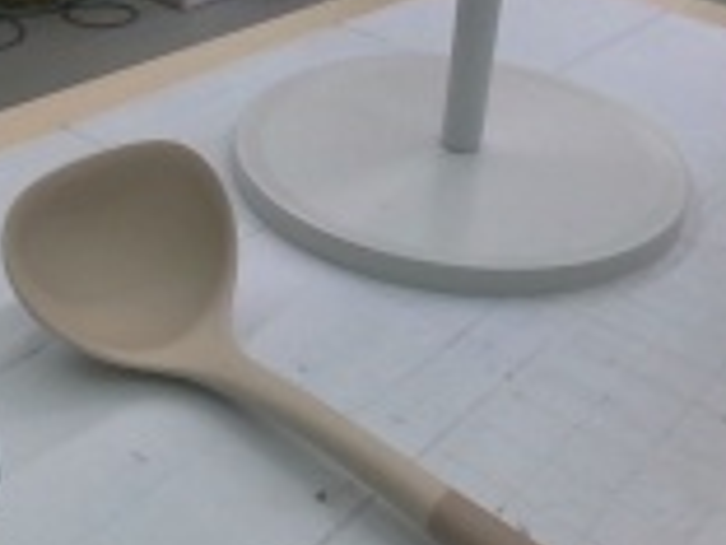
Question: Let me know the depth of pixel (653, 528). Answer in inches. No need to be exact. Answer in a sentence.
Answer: The camera is separated from pixel (653, 528) by 12 inches.

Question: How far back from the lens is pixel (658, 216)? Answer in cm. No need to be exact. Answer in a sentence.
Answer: In this image, the depth of pixel (658, 216) is roughly 43 centimetres.

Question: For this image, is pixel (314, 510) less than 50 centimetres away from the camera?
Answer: Yes.

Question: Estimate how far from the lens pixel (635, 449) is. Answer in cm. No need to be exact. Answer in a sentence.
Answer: From the viewpoint of this photo, pixel (635, 449) is 33 centimetres away.

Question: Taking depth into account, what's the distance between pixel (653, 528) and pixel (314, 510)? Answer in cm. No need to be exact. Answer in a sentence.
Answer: As the crow flies, pixel (653, 528) to pixel (314, 510) is 10 centimetres.

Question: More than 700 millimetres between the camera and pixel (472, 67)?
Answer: No.

